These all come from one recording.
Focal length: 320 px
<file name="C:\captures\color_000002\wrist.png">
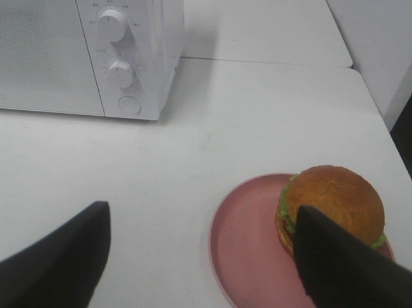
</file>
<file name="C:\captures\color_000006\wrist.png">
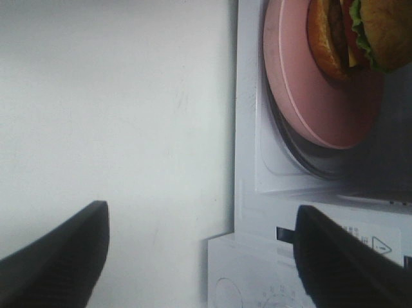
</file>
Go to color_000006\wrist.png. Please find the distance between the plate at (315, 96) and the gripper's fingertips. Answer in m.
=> Roughly 0.260 metres.
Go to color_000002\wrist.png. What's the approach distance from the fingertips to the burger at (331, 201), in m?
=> Roughly 0.171 metres.
